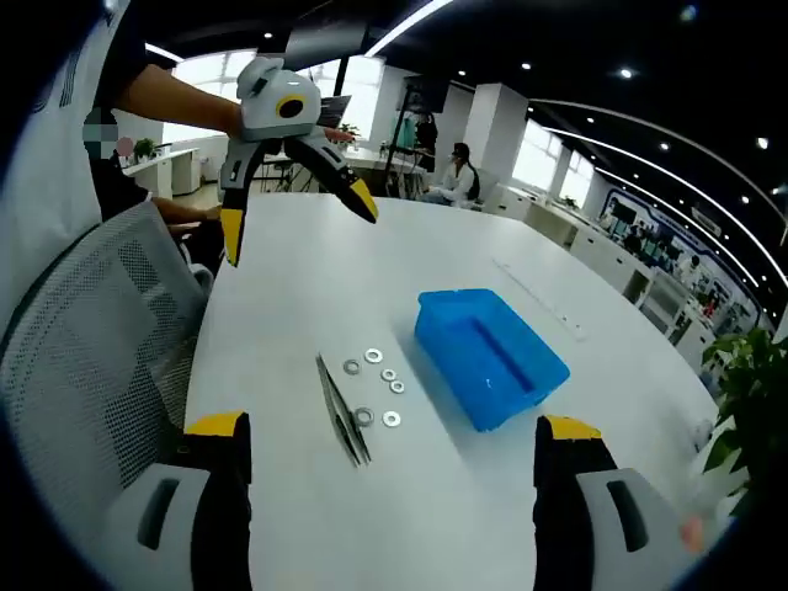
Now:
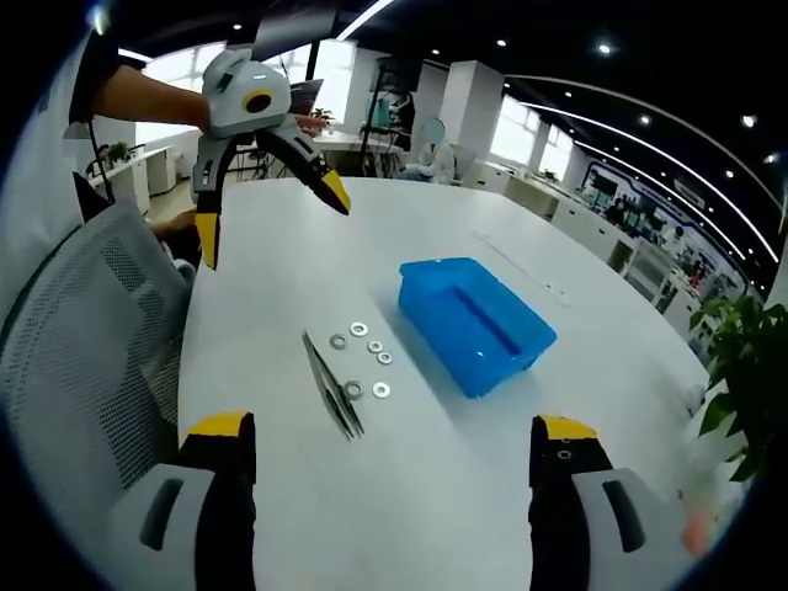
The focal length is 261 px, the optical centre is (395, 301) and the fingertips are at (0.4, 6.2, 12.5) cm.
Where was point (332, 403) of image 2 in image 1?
[342, 429]
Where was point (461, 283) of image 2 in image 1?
[479, 315]
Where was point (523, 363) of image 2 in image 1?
[535, 400]
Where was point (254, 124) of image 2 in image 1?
[284, 131]
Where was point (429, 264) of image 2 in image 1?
[448, 294]
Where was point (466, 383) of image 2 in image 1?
[476, 417]
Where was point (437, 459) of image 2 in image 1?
[443, 491]
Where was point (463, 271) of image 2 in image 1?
[482, 303]
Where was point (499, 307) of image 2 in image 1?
[515, 341]
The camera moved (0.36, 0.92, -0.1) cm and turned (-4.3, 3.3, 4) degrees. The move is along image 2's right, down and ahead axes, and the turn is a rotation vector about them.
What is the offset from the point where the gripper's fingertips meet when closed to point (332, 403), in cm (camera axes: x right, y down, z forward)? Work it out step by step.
Match in image 1: (342, 429)
Lens distortion: small
Without the rotation = (342, 429) rotated by (4.3, -3.3, -4) degrees = (336, 411)
Parallax in y = 411 - 403 = 8 px, too small to triangulate
Estimated depth ~ 20.4 cm
Right of the camera ~ -5.3 cm
Down from the camera ~ 8.6 cm
From the fingertips = (right, down, depth) - fingertips = (-5.3, 8.6, 20.4) - (0.4, 6.2, 12.5) = (-5.7, 2.4, 7.9) cm
Between the fingers? no
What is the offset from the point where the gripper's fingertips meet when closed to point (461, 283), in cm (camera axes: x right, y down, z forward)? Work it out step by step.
Match in image 1: (479, 315)
Lens distortion: small
Without the rotation = (479, 315) rotated by (4.3, -3.3, -4) degrees = (463, 290)
Parallax in y = 290 - 283 = 7 px, too small to triangulate
Estimated depth ~ 36.4 cm
Right of the camera = (x - centre x) * depth / focal length = (461 - 395) * 36.4 / 261 = 9.2 cm
Down from the camera = (y - centre y) * depth / focal length = (283 - 301) * 36.4 / 261 = -2.5 cm
From the fingertips = (right, down, depth) - fingertips = (9.2, -2.5, 36.4) - (0.4, 6.2, 12.5) = (8.8, -8.7, 23.9) cm
Between the fingers? no
